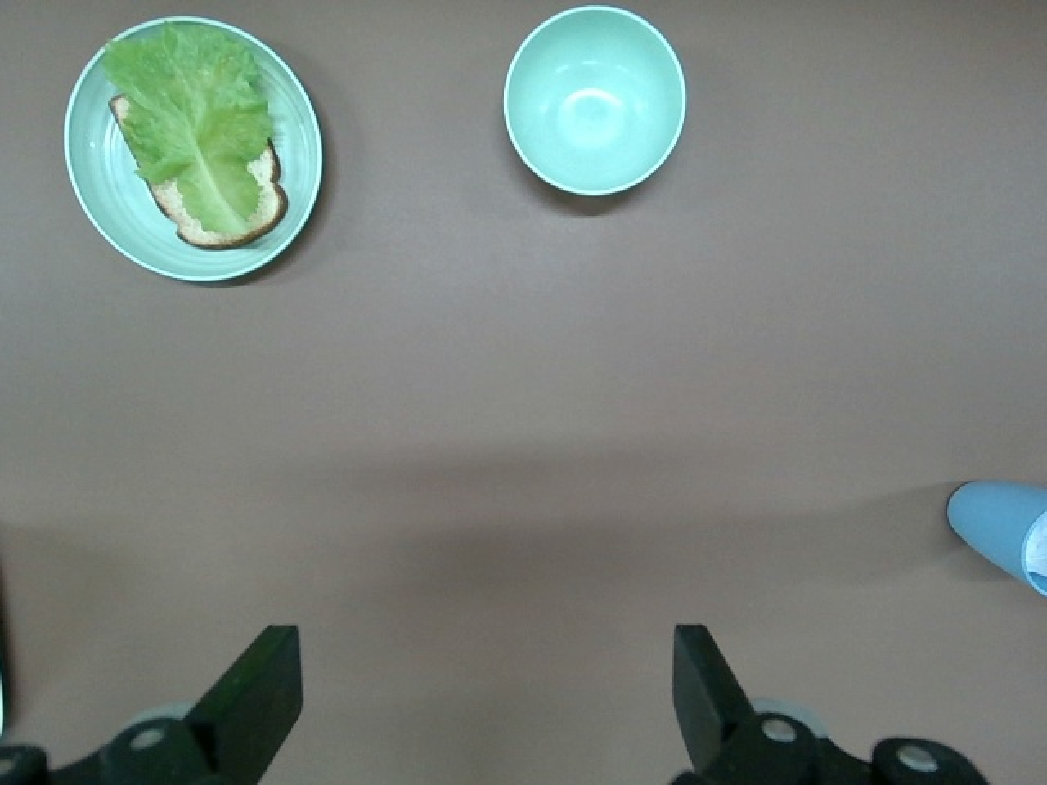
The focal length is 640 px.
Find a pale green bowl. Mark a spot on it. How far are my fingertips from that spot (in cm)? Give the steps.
Where the fingertips would meet: at (488, 639), depth ≈ 16.4 cm
Pale green bowl: at (594, 82), depth ≈ 50.5 cm
Forward = object depth - fingertip depth = 50.5 - 16.4 = 34.1 cm
Right of the fingertips ≈ 6.3 cm
Down from the fingertips ≈ -31.6 cm
Distance = √(forward² + right² + down²) = √(34.1² + 6.3² + (-31.6)²) = 46.9 cm
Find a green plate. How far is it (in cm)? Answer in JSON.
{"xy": [118, 203], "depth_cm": 51.4}
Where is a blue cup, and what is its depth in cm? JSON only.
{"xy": [1002, 515], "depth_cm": 49.6}
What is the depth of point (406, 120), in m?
0.52
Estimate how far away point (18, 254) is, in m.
0.53
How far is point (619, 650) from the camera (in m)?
0.58
